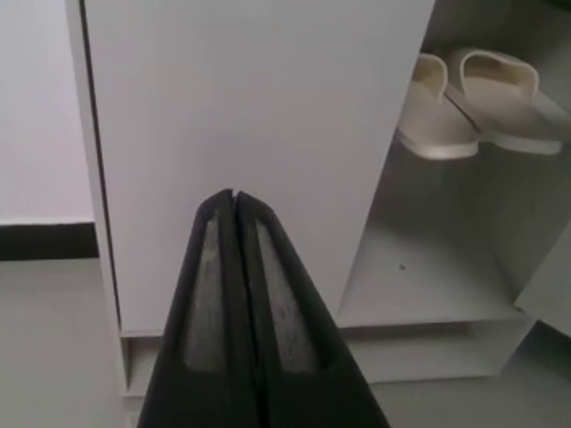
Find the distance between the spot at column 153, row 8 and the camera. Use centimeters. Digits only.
32.1

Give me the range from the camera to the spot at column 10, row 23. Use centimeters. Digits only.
54.5

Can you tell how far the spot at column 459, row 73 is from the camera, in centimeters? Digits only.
56.7

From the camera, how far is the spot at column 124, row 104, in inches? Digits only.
14.0

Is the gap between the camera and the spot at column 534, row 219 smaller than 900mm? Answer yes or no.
Yes.

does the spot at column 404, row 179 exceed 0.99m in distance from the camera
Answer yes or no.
No.

